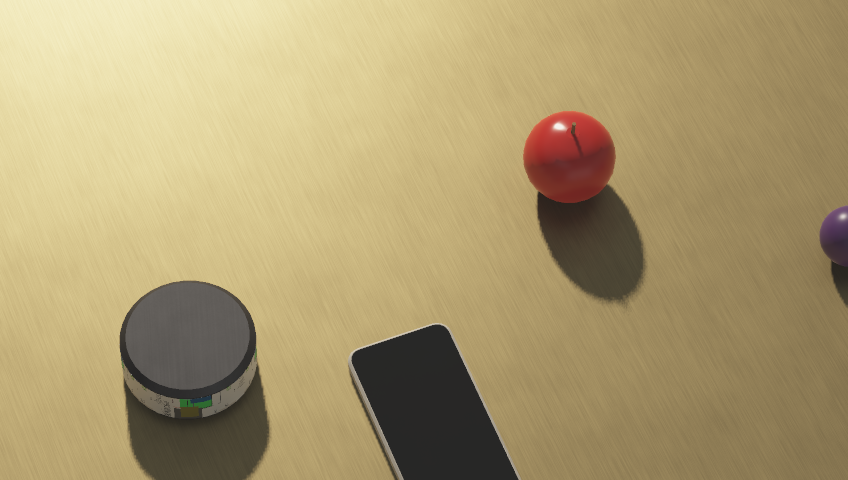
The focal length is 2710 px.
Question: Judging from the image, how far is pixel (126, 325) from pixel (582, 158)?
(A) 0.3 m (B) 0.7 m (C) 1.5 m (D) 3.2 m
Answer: A

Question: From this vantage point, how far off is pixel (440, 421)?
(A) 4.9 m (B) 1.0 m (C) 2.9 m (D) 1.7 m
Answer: D

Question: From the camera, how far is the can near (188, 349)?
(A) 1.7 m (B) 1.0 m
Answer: A

